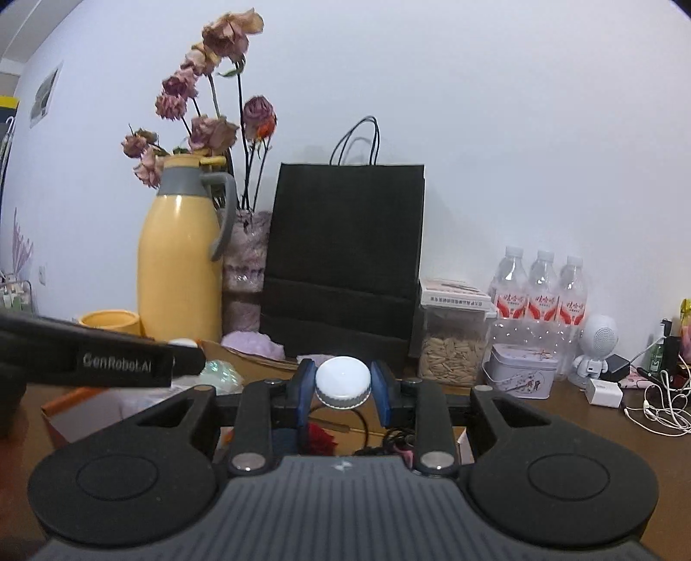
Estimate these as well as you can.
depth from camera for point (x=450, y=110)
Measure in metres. ~0.513 metres
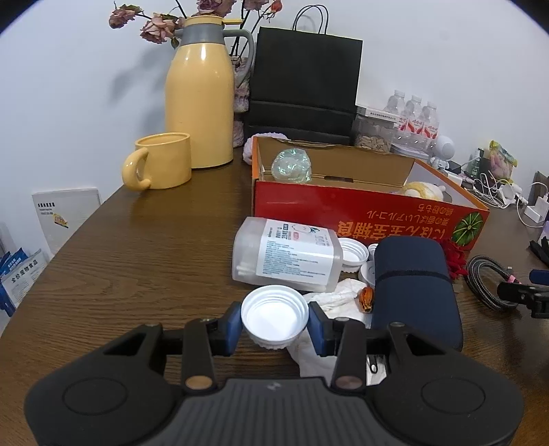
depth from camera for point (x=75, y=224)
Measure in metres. ~0.797 metres
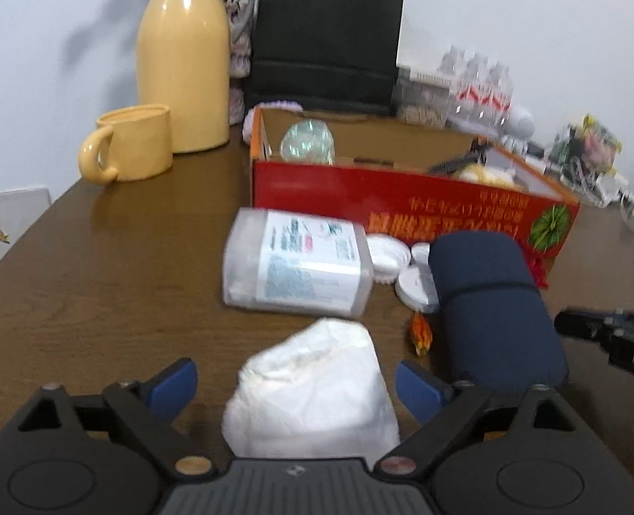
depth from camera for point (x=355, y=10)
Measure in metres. ~0.488 metres
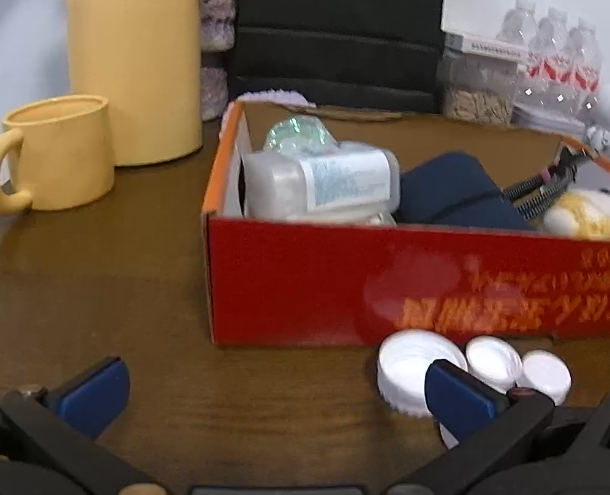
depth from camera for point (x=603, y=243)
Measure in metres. ~0.193 metres
